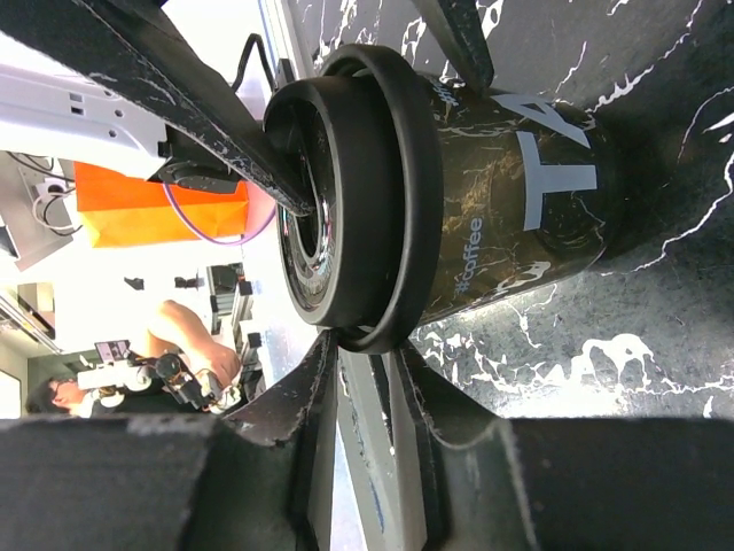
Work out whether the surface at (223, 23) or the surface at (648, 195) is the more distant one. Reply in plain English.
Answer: The surface at (223, 23) sits farther back.
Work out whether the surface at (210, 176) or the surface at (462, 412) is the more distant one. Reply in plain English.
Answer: The surface at (210, 176) sits farther back.
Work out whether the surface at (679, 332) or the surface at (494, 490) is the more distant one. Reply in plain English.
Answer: The surface at (679, 332) sits farther back.
